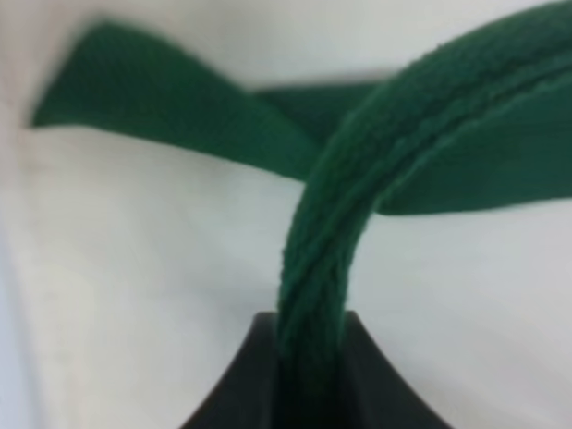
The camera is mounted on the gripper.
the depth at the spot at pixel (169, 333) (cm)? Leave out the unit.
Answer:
19.8
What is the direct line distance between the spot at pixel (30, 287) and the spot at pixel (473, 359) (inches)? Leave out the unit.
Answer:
6.2
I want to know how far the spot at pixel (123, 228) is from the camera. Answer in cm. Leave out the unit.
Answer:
19.0
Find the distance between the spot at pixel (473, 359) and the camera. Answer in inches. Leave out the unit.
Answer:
7.9
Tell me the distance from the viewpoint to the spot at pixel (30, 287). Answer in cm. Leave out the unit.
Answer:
19.7
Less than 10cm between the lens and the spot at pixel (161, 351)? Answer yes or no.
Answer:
no
